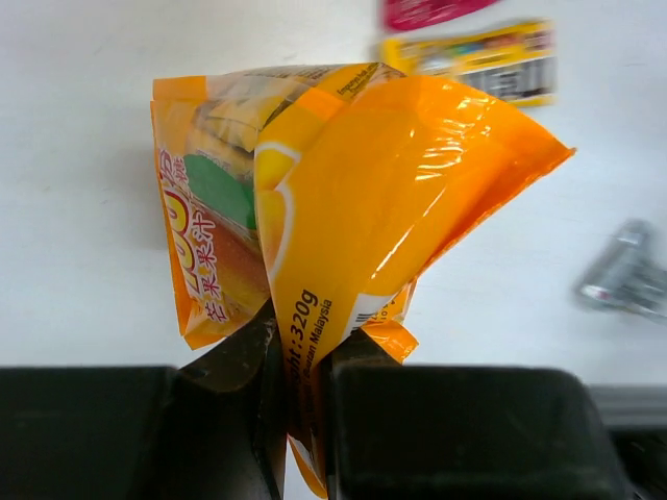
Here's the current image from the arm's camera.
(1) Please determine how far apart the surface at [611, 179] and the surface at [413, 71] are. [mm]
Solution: 221
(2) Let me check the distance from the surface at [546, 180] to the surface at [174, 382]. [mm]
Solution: 390
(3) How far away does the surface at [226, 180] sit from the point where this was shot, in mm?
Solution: 113
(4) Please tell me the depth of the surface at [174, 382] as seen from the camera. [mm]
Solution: 35
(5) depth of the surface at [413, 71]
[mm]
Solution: 302
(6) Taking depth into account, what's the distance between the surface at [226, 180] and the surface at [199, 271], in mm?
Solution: 52
